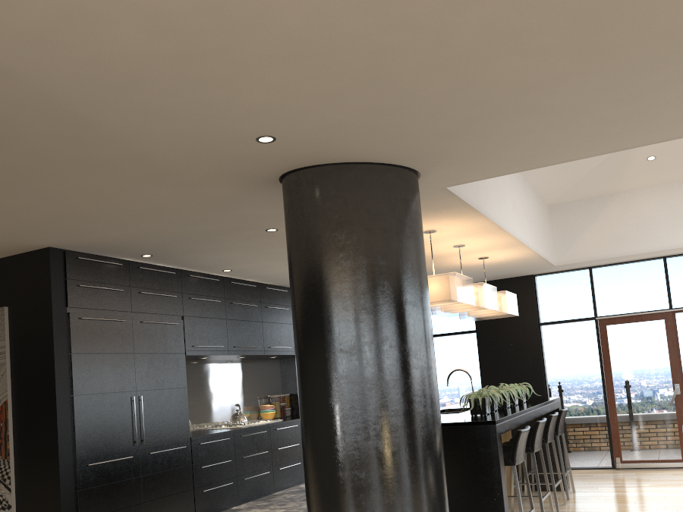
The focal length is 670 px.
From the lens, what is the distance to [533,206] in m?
7.87

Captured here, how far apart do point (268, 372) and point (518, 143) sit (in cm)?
605

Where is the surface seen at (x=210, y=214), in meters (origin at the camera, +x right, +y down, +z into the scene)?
(-0.94, -0.30, 4.89)

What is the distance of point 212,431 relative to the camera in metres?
7.23

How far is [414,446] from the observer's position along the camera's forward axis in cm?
380

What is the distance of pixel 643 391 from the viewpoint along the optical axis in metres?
8.63

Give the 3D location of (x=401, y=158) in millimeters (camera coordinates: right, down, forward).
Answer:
(352, -569, 4031)

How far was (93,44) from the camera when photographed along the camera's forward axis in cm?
249

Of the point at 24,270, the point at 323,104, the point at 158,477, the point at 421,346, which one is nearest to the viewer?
the point at 323,104

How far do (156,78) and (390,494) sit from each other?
8.09 feet

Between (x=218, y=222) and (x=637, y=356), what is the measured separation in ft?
20.4

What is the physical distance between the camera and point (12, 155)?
347 cm

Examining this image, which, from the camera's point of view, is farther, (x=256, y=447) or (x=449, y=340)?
(x=449, y=340)

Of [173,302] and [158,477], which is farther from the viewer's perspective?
[173,302]

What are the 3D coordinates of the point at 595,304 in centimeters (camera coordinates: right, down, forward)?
(345, 66, 908)

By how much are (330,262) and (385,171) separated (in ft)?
2.16

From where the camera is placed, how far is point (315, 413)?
3.80 meters

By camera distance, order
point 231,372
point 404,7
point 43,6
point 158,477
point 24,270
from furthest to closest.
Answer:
1. point 231,372
2. point 158,477
3. point 24,270
4. point 404,7
5. point 43,6

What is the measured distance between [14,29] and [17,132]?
37.3 inches

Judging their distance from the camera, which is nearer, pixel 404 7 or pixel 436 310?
pixel 404 7

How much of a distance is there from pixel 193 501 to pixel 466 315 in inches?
138

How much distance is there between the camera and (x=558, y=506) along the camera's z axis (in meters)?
6.66

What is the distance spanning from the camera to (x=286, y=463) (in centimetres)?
794
